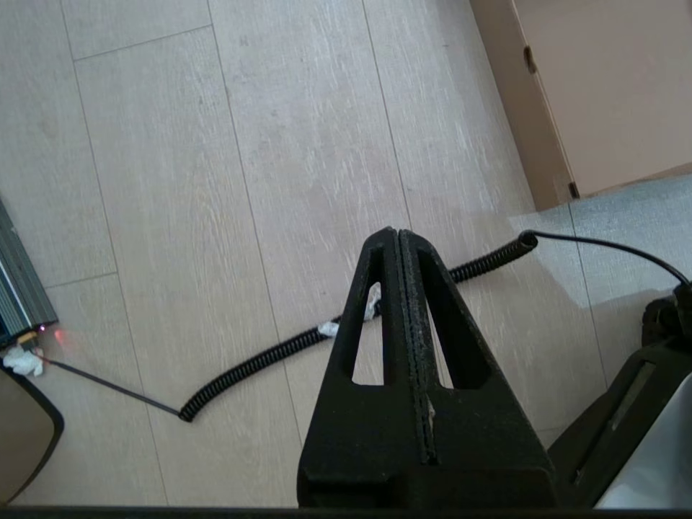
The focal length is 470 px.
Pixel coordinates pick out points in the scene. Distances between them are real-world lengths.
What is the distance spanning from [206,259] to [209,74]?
255mm

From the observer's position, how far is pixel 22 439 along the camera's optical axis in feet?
2.052

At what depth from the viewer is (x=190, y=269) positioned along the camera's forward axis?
65.0 centimetres

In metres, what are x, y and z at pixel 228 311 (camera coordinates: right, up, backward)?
(-0.161, -0.072, -0.646)

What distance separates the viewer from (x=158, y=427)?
65.5 centimetres

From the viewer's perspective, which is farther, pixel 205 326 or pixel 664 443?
pixel 205 326

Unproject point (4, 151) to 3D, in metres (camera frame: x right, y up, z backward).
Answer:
(-0.483, 0.152, -0.669)

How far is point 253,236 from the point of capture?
0.644 metres

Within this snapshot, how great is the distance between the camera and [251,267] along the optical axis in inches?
25.36

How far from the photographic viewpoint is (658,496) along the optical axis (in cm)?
34.9

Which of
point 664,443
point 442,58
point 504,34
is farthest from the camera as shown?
point 442,58

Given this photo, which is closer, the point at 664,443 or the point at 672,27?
the point at 664,443

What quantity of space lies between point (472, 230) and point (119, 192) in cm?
48.8

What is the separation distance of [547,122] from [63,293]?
0.665 metres

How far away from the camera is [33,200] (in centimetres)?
66.6

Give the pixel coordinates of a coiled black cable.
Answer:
(303,342)

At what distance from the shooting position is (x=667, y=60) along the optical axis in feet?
1.926

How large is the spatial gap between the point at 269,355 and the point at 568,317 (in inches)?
15.66
